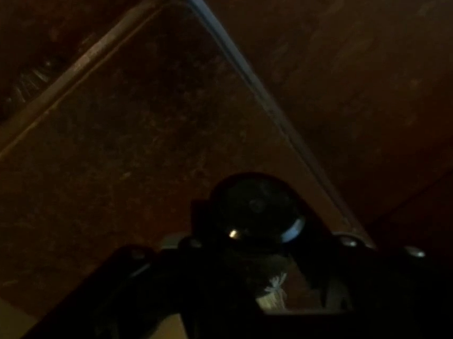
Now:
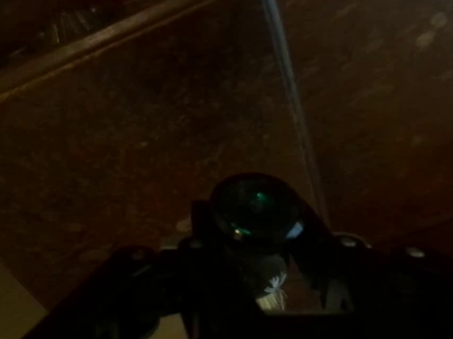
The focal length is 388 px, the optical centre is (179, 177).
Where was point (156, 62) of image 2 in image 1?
[112, 96]
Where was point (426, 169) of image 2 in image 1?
[434, 109]
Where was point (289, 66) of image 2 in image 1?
[242, 60]
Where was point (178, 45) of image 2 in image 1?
[126, 74]
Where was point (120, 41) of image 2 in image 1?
[71, 88]
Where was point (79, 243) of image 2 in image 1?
hidden
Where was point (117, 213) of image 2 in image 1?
[125, 245]
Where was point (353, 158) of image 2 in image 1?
[354, 121]
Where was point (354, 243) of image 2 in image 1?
on the gripper
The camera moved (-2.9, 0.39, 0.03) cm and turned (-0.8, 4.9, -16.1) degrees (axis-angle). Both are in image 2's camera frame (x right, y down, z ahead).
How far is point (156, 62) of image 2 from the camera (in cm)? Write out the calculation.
Match in image 1: (112, 96)
Lens distortion: small
With the camera's turn undone = (112, 96) rotated by (0.8, -4.9, 16.1) degrees = (104, 69)
Disparity in x = 104 - 156 = -52 px
Pixels from centre = 104 - 179 = -75 px
Depth = (focal length * move right - pixels from centre * move ahead) / disparity = (388 * (-2.9) - (-75) * 0.03) / (-52) = (-1125.2 - (-2.25)) / (-52) = -1122.95 / (-52) = 21.6 cm
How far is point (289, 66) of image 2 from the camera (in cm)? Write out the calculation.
Match in image 1: (242, 60)
Lens distortion: small
With the camera's turn undone = (242, 60) rotated by (0.8, -4.9, 16.1) degrees = (239, 73)
Disparity in x = 239 - 289 = -50 px
Pixels from centre = 239 - 179 = 60 px
Depth = (focal length * move right - pixels from centre * move ahead) / disparity = (388 * (-2.9) - 60 * 0.03) / (-50) = (-1125.2 - 1.8) / (-50) = -1127 / (-50) = 22.5 cm
